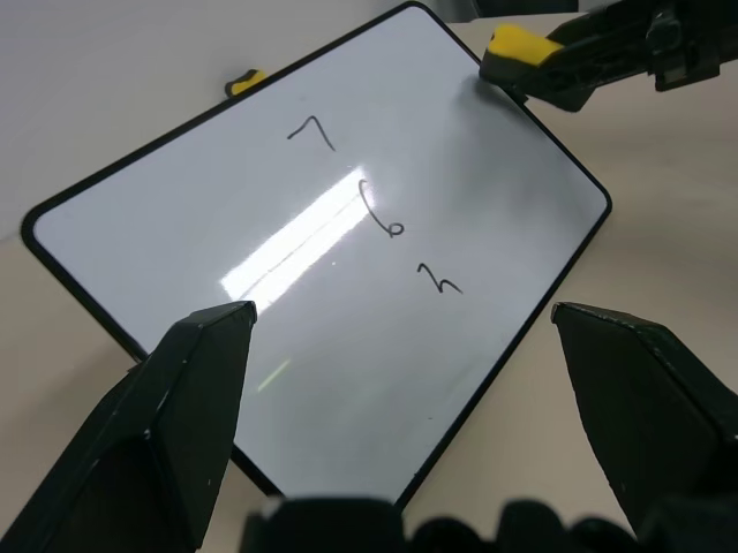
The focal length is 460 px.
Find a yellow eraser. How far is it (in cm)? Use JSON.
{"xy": [513, 43], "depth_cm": 25.9}
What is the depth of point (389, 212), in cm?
24.7
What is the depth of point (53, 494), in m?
0.053
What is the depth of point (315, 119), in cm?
24.2
